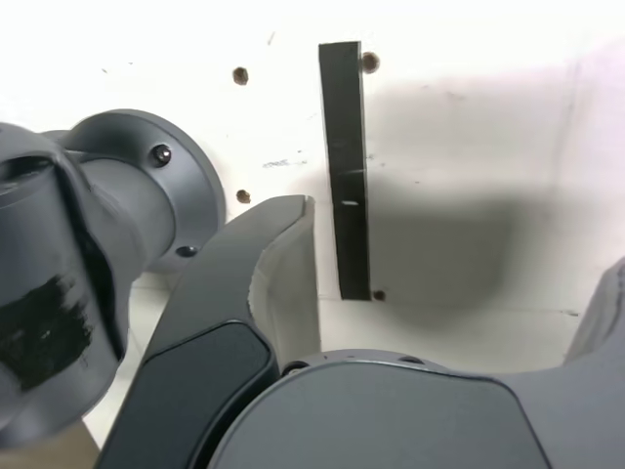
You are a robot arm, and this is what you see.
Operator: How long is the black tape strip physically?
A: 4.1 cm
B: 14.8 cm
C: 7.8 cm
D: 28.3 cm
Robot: B: 14.8 cm
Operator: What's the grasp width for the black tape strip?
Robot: 1.9 cm
